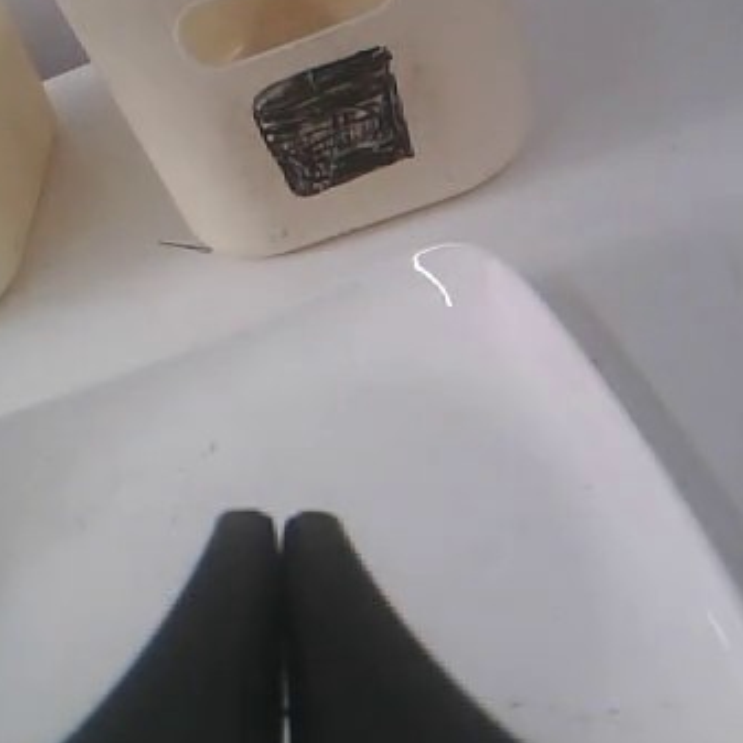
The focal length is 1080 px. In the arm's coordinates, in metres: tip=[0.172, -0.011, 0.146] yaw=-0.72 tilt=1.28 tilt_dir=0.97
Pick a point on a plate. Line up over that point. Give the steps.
Plate: pixel (488, 475)
Where the gripper would land: below the picture
Offset right in the picture: about 0.014 m
Offset up in the picture: about 0.154 m
Picture right, in the arm's axes = (cos(yaw), sin(yaw)) = (cos(-0.72), sin(-0.72)) = (0.752, -0.659)
Picture up, in the arm's axes = (-sin(yaw), cos(yaw)) = (0.659, 0.752)
Move = offset right * picture right + offset up * picture up = 0.014 * (0.752, -0.659) + 0.154 * (0.659, 0.752) = (0.112, 0.107) m
New position = tip + move = (0.172, -0.011) + (0.112, 0.107) = (0.284, 0.096) m
Length of the move = sqrt(0.112^2 + 0.107^2) = 0.155 m
Lined up before moving (within 0.02 m)? 0.155 >= 0.02, so no
